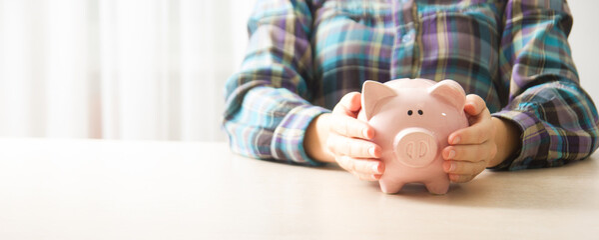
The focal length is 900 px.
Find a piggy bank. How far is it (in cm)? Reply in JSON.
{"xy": [413, 128], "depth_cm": 105.8}
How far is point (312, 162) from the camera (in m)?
1.360
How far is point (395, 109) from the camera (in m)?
1.073
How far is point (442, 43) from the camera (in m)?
1.585
